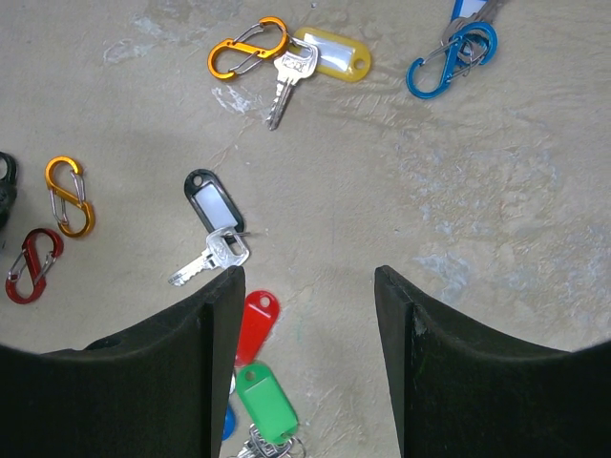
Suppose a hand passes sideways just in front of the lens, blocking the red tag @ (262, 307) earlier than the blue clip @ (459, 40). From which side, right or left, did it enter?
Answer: left
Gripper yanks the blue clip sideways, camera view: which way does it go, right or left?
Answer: left
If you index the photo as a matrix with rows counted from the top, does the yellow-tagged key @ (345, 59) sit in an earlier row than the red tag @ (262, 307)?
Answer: yes
